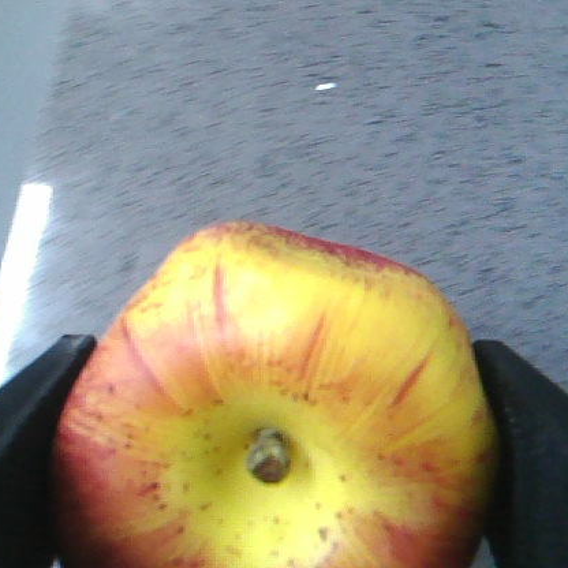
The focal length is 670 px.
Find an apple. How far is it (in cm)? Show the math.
Position in the image: (279, 407)
Edges: (71, 394), (482, 394)
Apparent size = 482 − 71 = 411 px
Actual size ≈ 5.6 cm
Depth = focal length × actual size ÷ apparent size = 670 × 5.6 ÷ 411 = 9.1 cm
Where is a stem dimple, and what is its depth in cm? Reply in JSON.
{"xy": [269, 452], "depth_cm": 8.8}
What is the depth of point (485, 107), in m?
0.313
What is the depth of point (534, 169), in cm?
30.3
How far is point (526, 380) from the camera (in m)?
0.096
